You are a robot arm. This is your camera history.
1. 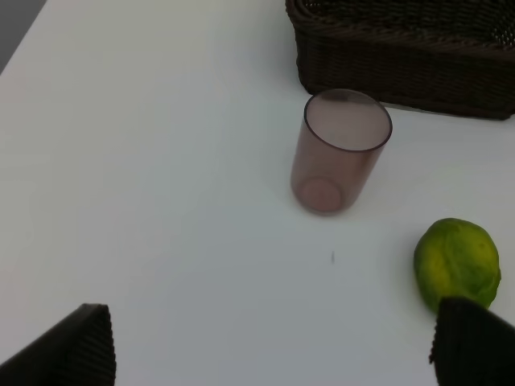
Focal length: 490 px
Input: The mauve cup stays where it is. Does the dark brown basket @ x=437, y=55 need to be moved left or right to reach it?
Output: Left
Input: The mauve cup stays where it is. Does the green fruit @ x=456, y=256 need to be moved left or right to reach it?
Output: Left
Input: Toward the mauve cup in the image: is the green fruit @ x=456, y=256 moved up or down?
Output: Up
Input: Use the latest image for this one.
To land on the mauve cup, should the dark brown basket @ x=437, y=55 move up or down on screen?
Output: Down
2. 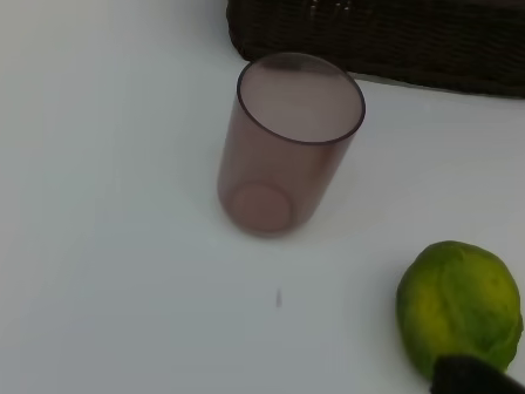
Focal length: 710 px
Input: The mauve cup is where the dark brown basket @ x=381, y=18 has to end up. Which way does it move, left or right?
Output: Left
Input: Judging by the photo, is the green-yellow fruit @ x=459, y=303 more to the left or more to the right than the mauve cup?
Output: Right
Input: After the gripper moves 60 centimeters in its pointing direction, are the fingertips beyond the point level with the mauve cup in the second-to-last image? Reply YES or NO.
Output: YES
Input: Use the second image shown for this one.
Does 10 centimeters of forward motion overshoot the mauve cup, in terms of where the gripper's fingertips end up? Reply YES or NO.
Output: NO
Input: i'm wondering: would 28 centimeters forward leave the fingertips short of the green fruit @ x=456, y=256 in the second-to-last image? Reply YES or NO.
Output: NO
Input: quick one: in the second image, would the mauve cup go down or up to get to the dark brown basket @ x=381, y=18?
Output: Up
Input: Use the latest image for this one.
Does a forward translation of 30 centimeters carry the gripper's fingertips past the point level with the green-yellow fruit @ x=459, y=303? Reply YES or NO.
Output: YES
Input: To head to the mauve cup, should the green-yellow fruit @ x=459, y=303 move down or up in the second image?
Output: Up
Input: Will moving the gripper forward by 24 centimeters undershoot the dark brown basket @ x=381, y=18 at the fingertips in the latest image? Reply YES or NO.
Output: YES
